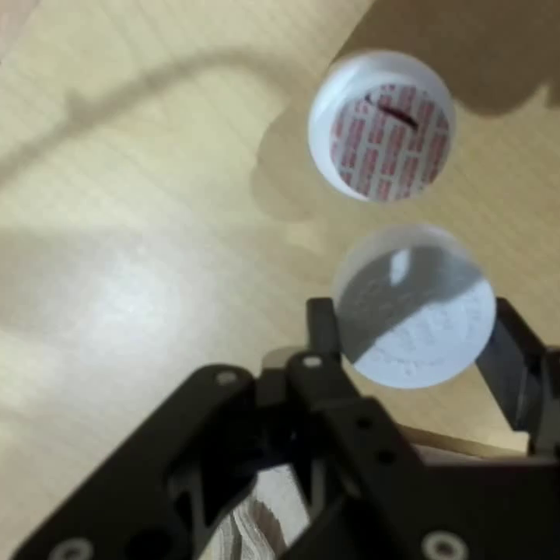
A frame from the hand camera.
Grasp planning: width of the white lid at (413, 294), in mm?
42 mm
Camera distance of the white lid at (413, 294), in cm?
15.0 cm
